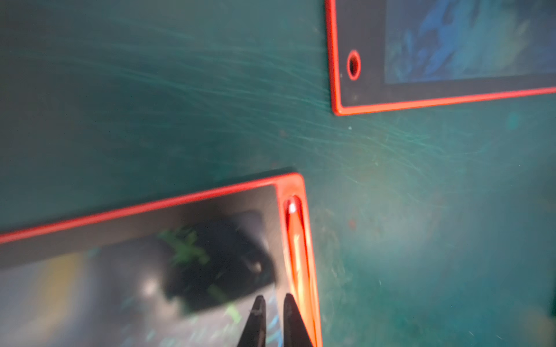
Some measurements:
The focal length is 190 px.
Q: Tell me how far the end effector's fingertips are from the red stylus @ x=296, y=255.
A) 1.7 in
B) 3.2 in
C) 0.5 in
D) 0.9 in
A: D
